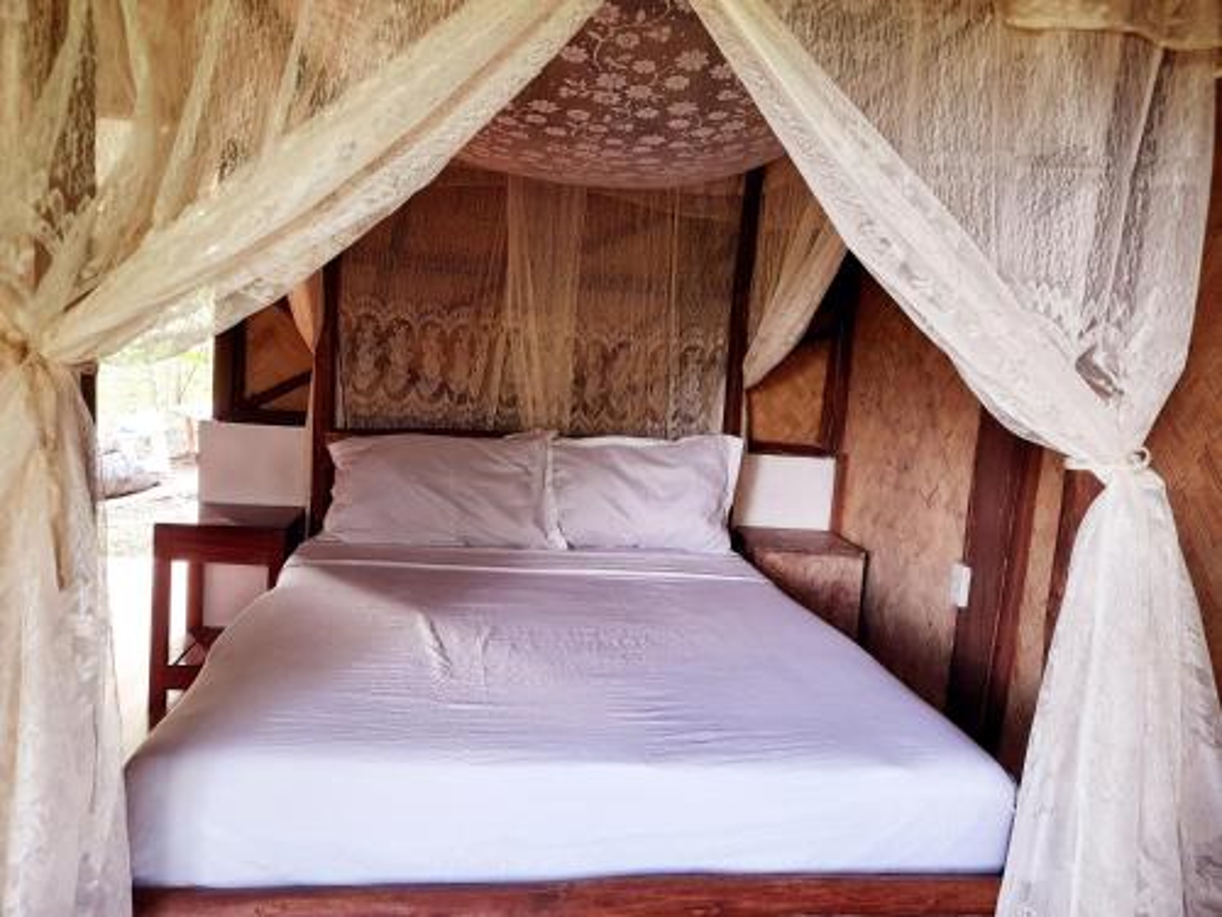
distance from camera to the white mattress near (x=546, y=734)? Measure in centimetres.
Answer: 264.0 centimetres
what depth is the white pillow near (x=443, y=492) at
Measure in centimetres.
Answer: 399.4 centimetres
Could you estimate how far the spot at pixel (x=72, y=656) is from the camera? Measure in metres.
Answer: 2.338 metres
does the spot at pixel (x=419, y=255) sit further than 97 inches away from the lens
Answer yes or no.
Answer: yes
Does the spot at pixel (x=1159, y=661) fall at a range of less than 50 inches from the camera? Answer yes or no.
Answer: no
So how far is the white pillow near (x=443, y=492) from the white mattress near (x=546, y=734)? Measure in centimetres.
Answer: 149.1 centimetres
